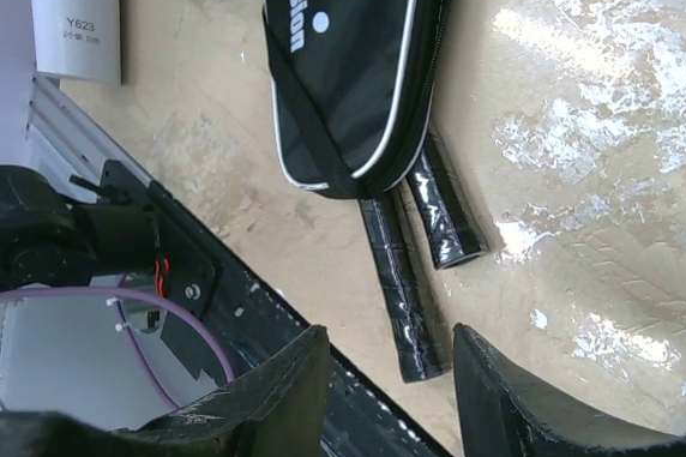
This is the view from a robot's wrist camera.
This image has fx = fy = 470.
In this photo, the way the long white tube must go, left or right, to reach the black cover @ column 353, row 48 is right.
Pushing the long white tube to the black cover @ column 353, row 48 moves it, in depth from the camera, closer
